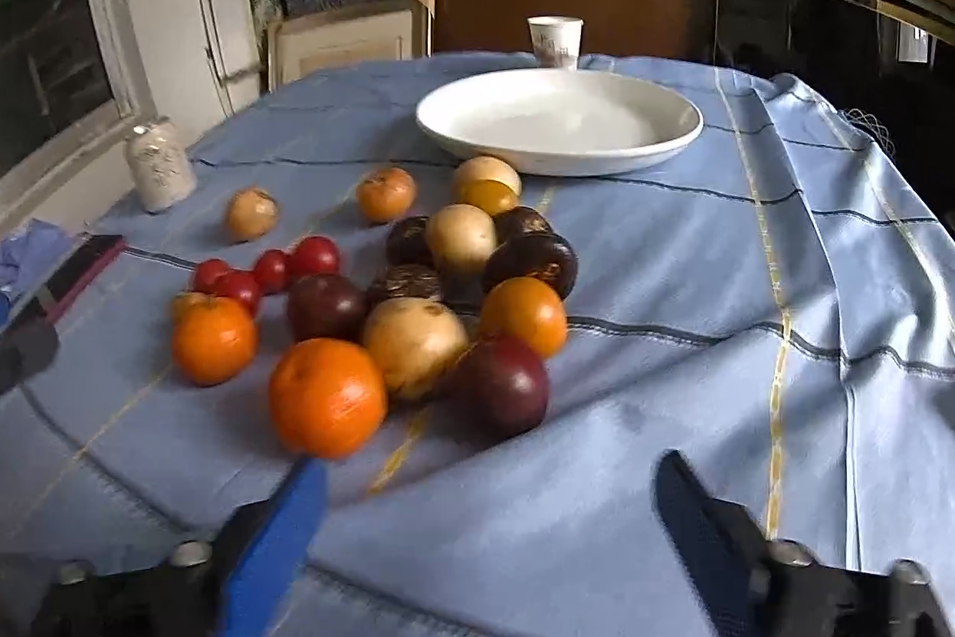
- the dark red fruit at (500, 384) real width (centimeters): 3.8
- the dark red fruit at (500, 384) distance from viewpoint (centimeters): 17.2
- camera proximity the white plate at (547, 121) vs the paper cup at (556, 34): white plate
